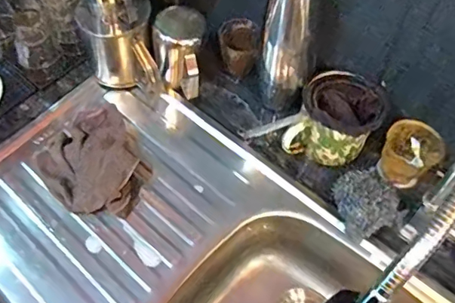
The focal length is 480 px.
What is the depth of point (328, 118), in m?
0.633
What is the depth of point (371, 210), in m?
0.616
